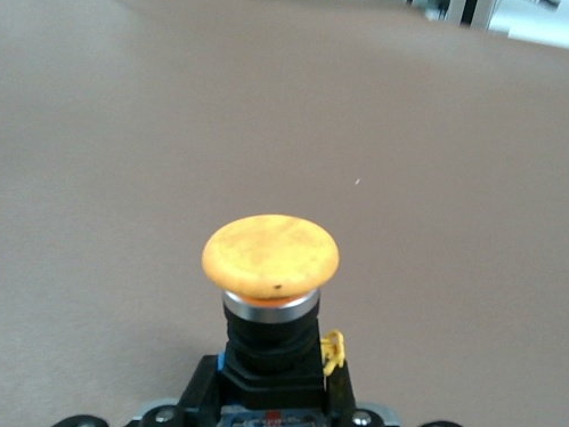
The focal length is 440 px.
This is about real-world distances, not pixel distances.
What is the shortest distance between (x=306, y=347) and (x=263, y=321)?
20mm

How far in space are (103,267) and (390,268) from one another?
0.493 ft

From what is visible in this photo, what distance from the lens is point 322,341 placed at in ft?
0.485

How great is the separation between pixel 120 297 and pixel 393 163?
0.186 meters

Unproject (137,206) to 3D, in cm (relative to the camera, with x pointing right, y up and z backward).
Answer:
(-8.8, 0.4, -26.8)

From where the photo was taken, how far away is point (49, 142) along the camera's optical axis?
320mm

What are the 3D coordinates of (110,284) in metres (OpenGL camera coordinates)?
(-0.088, -0.036, -0.225)

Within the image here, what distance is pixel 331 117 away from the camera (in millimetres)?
336

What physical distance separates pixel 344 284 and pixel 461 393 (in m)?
0.072

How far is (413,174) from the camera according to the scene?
0.930 feet

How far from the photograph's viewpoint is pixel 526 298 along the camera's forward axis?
21.1 cm

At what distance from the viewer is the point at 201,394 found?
0.131m

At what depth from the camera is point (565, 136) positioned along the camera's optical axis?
1.017 feet

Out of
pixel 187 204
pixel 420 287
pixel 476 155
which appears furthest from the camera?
pixel 476 155

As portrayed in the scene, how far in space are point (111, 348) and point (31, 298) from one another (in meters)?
0.055

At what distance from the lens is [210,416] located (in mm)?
137

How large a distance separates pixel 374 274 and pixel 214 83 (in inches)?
9.15

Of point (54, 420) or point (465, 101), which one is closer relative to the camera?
point (54, 420)

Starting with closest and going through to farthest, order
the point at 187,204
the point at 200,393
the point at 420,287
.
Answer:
1. the point at 200,393
2. the point at 420,287
3. the point at 187,204

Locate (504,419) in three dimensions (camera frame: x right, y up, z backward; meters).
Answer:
(0.089, -0.083, -0.169)

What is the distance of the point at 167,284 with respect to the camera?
224mm

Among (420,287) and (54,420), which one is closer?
(54,420)

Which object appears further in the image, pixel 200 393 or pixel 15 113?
pixel 15 113
